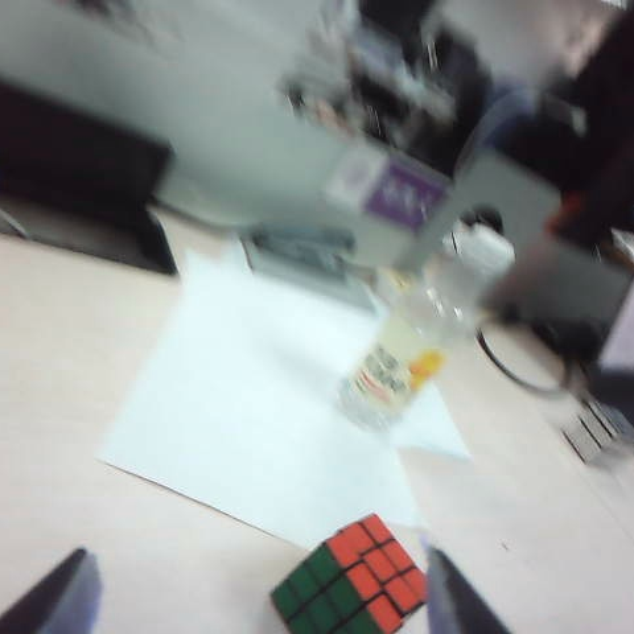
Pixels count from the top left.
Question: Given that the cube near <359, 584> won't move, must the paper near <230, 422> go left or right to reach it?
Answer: right

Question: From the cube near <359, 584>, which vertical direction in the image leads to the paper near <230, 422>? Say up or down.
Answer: up

